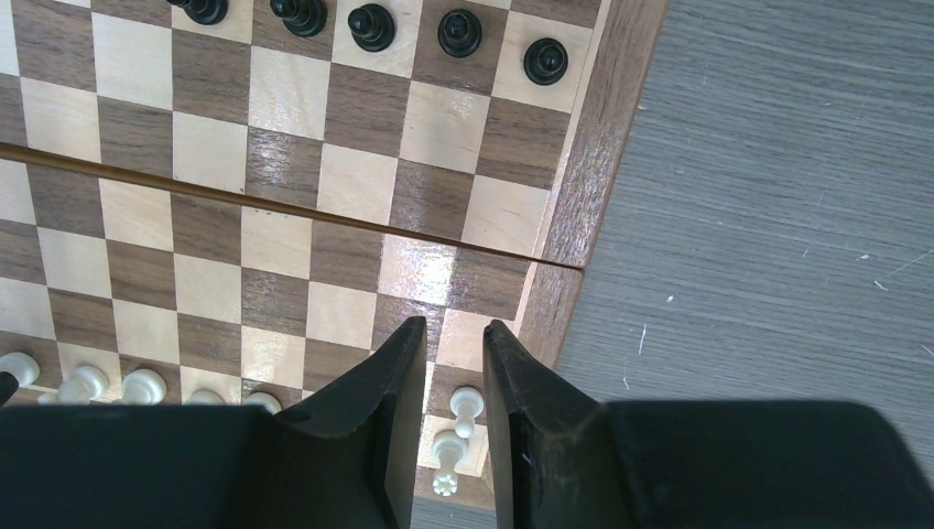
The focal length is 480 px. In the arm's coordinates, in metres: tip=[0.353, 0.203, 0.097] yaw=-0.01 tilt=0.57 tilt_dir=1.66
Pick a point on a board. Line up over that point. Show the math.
Board: at (410, 138)
Where the gripper would land: (462, 272)
Offset right in the picture ~ -0.021 m
Offset up in the picture ~ 0.055 m
Picture right, in the arm's axes = (cos(yaw), sin(yaw)) = (cos(-0.01), sin(-0.01)) = (1.000, -0.010)
Picture up, in the arm's axes = (-sin(yaw), cos(yaw)) = (0.010, 1.000)
Move = offset right * picture right + offset up * picture up = -0.021 * (1.000, -0.010) + 0.055 * (0.010, 1.000) = (-0.020, 0.055) m
Goal = tip + move = (0.353, 0.203) + (-0.020, 0.055) = (0.333, 0.258) m
Length of the move = sqrt((-0.020)**2 + 0.055**2) = 0.059 m
Lined up before the move (within 0.02 m)? 0.059 >= 0.02, so no
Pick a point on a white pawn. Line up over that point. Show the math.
White pawn: at (465, 399)
Where the gripper would land: (462, 272)
Offset right in the picture ~ 0.001 m
Offset up in the picture ~ -0.061 m
Picture right, in the arm's axes = (cos(yaw), sin(yaw)) = (cos(-0.01), sin(-0.01)) = (1.000, -0.010)
Picture up, in the arm's axes = (-sin(yaw), cos(yaw)) = (0.010, 1.000)
Move = offset right * picture right + offset up * picture up = 0.001 * (1.000, -0.010) + (-0.061) * (0.010, 1.000) = (0.000, -0.061) m
Goal = tip + move = (0.353, 0.203) + (0.000, -0.061) = (0.353, 0.142) m
Length of the move = sqrt(0.000**2 + (-0.061)**2) = 0.061 m
Lined up before the move (within 0.02 m)? 0.061 >= 0.02, so no
